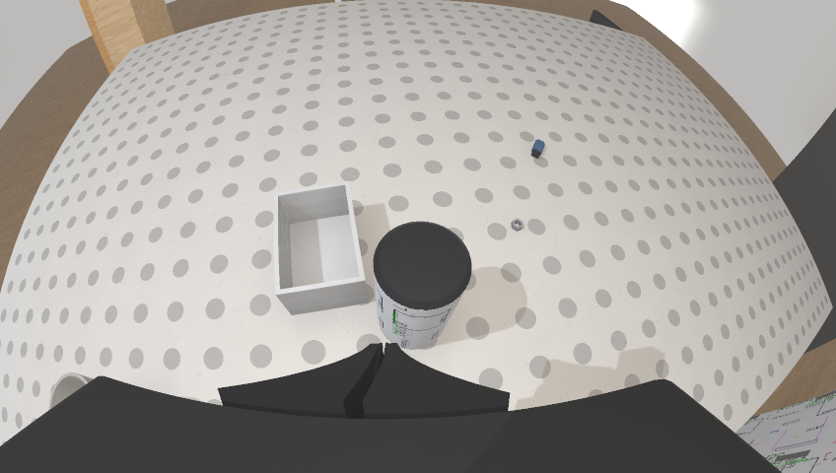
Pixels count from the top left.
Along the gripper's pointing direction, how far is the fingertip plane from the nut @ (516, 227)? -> That'd be 27.9 cm.
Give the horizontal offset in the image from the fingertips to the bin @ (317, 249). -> It's 9.2 cm to the left.
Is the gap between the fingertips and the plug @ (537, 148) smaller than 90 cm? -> yes
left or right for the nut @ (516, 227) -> Hmm, right.
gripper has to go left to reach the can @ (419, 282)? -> no
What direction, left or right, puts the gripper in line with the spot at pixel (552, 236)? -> For the spot at pixel (552, 236), it's right.
